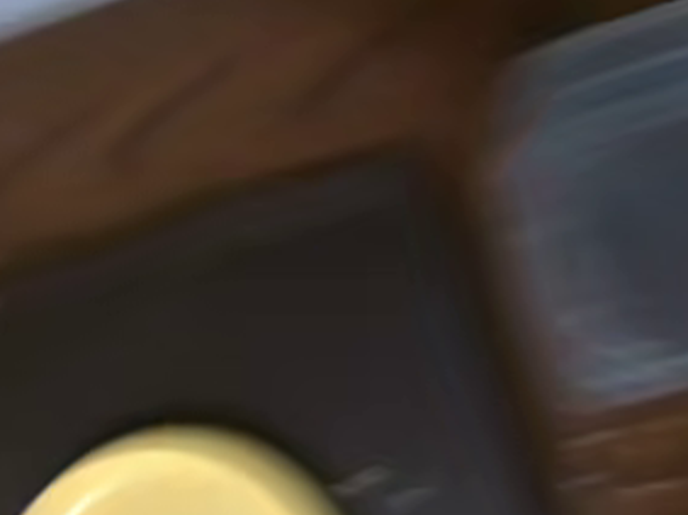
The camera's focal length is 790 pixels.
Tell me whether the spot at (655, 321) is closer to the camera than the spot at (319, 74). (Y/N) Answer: Y
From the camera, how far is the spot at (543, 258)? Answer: Approx. 0.380 metres
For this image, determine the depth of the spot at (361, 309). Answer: Approx. 0.396 metres
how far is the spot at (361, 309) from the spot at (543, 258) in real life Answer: Approx. 0.093 metres
